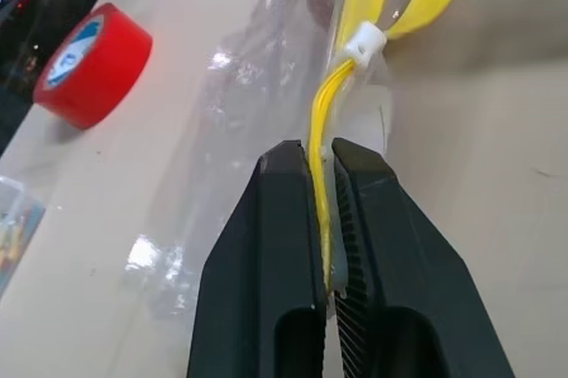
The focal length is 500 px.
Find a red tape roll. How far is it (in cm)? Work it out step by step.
Position in the image: (95, 67)
Opposite edges: (58, 114), (132, 20)
Size in pixels = √((132 − 58)² + (114 − 20)²) = 120 px
Physical size ≈ 9.9 cm
Depth = focal length × physical size ÷ size in pixels = 500 × 9.9 ÷ 120 = 41.2 cm
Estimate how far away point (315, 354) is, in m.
0.063
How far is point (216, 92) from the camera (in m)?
0.299
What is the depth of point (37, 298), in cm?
31.8
